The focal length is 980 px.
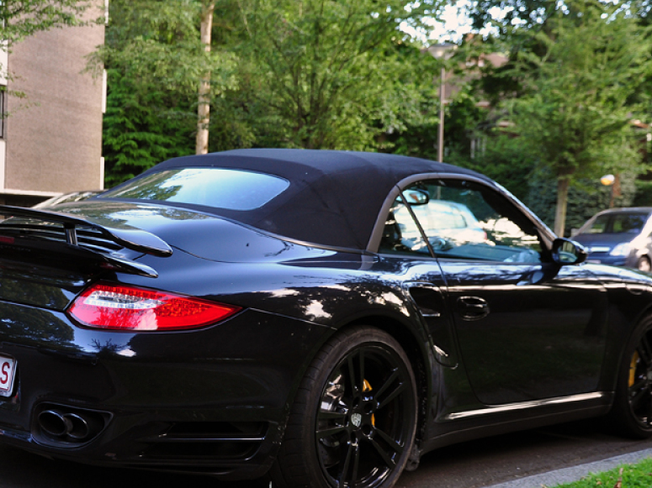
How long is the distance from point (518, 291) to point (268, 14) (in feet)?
57.5

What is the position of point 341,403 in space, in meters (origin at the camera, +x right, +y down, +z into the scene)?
(0.06, 0.63, 3.87)

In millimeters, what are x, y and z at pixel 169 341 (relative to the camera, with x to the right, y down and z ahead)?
(-543, 339, 3389)

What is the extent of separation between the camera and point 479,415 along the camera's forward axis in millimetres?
4556

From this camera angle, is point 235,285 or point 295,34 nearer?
point 235,285

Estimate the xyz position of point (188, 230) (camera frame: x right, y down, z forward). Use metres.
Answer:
(-0.53, -0.05, 3.76)

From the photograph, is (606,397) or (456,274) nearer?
(456,274)

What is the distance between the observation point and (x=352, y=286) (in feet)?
12.7

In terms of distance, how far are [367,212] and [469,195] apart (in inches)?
35.1

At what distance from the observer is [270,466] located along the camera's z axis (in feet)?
12.0

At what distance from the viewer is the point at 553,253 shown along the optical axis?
5.20 meters

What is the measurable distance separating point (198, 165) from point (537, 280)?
1784 millimetres

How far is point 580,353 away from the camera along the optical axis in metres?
5.16

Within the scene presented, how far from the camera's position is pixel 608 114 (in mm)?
23728

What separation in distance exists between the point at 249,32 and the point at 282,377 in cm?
1957

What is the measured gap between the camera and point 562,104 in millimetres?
23990

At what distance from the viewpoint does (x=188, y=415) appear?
3.45 meters

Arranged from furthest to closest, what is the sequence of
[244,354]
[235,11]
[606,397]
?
1. [235,11]
2. [606,397]
3. [244,354]

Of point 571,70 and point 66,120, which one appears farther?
point 66,120

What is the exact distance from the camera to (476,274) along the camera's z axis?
4616mm

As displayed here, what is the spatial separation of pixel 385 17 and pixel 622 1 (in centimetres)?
848

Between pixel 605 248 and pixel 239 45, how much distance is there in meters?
9.36

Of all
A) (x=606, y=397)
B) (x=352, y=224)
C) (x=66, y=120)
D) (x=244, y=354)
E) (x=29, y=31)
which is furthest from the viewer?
(x=66, y=120)
